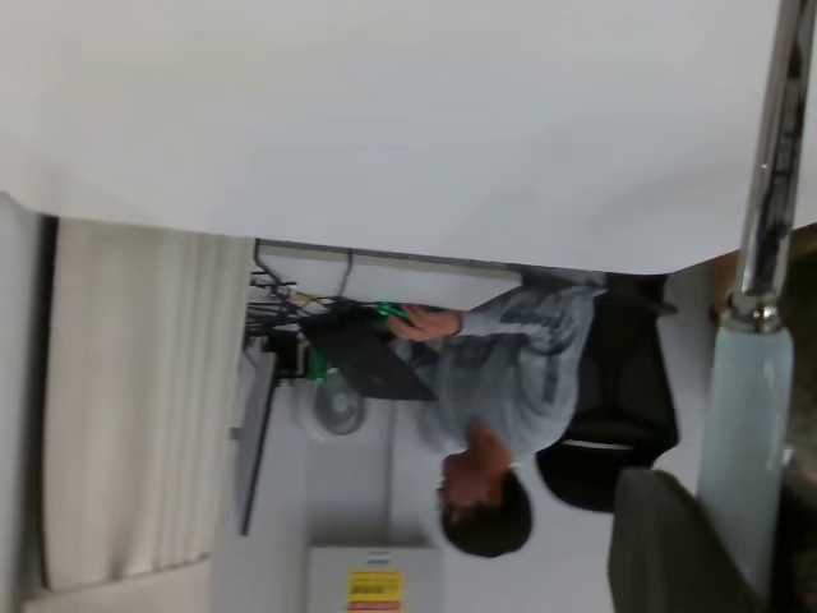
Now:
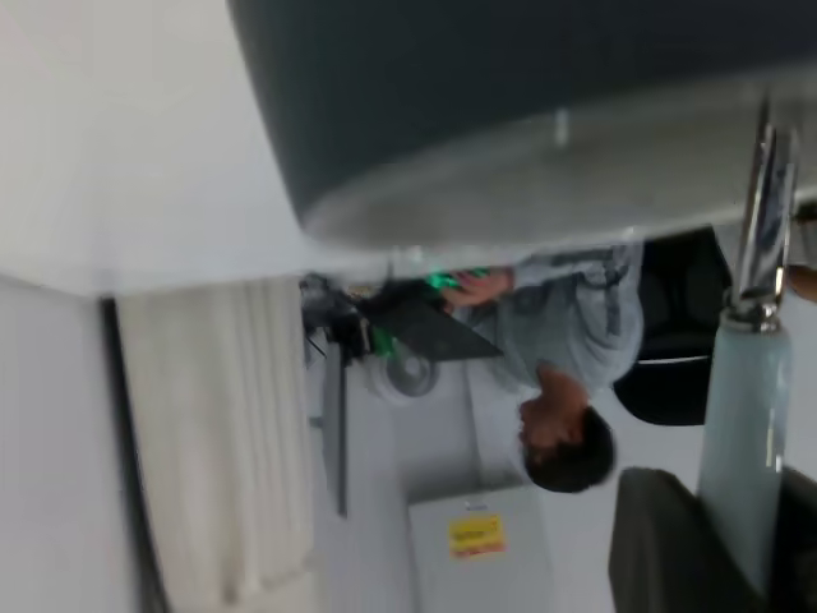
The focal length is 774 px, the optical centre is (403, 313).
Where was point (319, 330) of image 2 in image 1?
[256, 340]
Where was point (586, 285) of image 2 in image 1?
[530, 349]
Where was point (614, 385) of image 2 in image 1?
[539, 455]
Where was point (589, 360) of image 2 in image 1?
[519, 424]
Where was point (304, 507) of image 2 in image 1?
[211, 492]
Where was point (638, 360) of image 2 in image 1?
[564, 438]
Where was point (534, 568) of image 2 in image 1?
out of view
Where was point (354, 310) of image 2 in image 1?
[295, 328]
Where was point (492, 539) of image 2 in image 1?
[390, 597]
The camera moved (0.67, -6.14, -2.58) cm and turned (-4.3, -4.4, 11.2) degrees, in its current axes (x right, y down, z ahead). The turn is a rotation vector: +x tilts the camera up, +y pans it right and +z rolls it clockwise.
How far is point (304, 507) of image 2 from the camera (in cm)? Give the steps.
Same point in image 1: (211, 492)
Lens distortion: small
Corrected for the turn = (211, 492) rotated by (4.3, 4.4, -11.2) degrees = (307, 457)
Parallax in y = 457 - 507 = -50 px
Pixels from centre = 457 - 313 = 144 px
Depth = (focal length * move down - pixels from centre * move ahead) / parallax = (774 * (-6.14) - 144 * (-2.58)) / (-50) = (-4752.36 - (-371.52)) / (-50) = -4380.84 / (-50) = 87.6 cm
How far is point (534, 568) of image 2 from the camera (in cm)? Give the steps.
Same point in image 1: out of view, so can't triangulate
Depth ~ 301.7 cm
